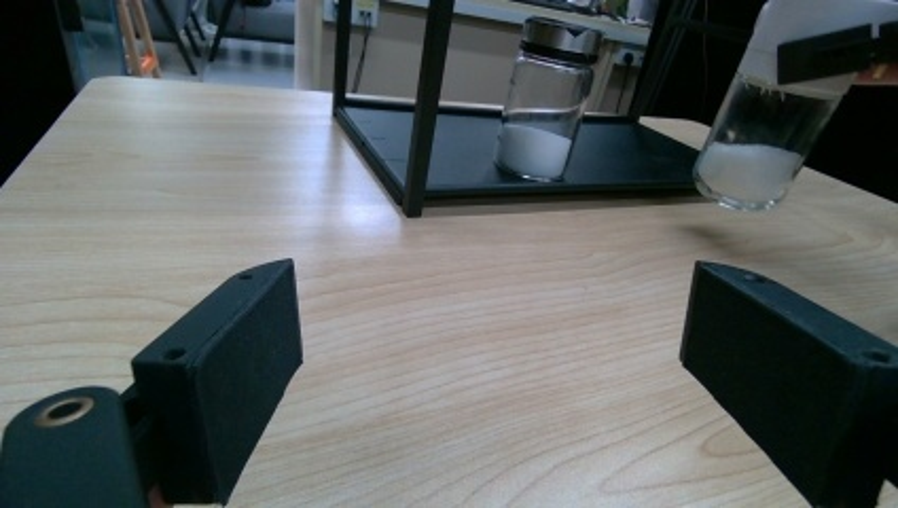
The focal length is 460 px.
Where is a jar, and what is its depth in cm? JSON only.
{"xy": [549, 87], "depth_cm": 31.4}
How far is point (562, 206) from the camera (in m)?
0.342
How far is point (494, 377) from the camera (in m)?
0.182
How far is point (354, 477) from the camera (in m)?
0.138
